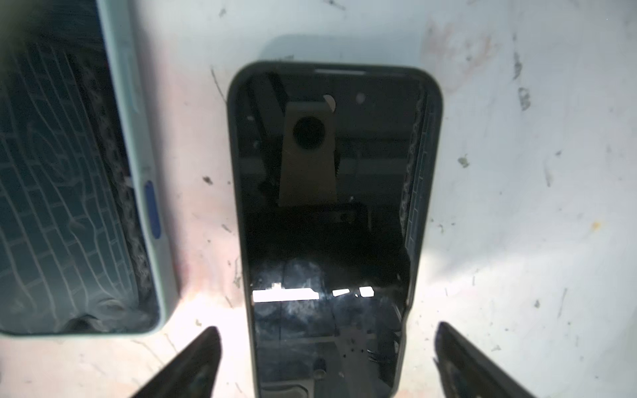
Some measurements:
The lateral and vertical move bringing the gripper in line with the glossy black-screened phone at (331, 224) is 0.5 cm to the right and 3.9 cm up.
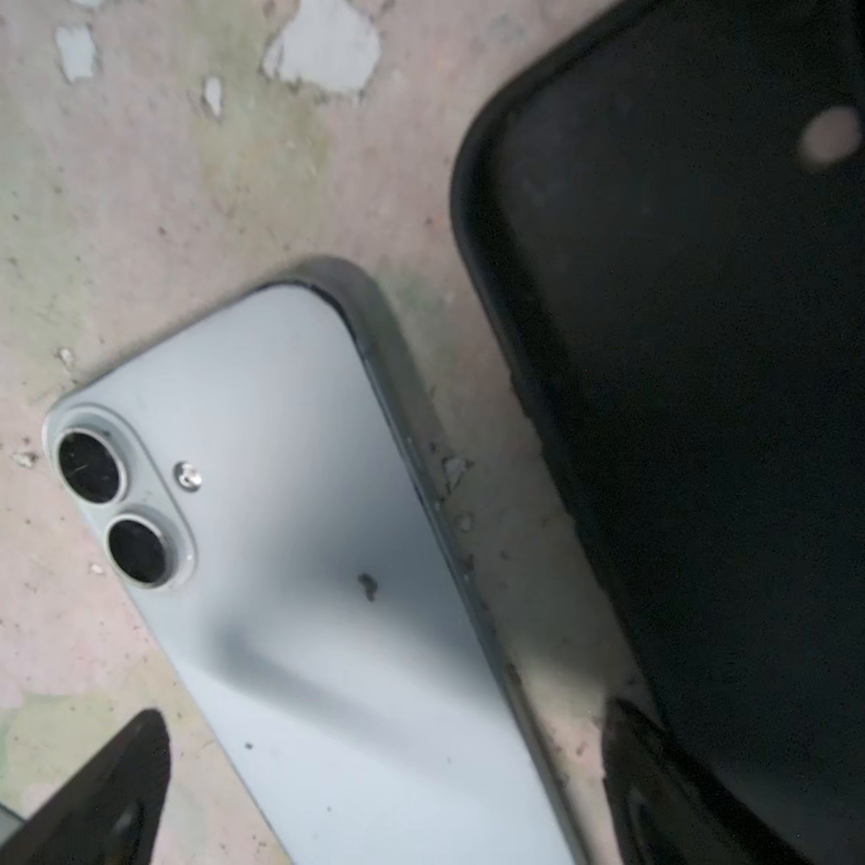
The lateral and vertical move bringing the gripper in line with the phone case at (796, 449) is 6.2 cm to the right and 5.6 cm up.
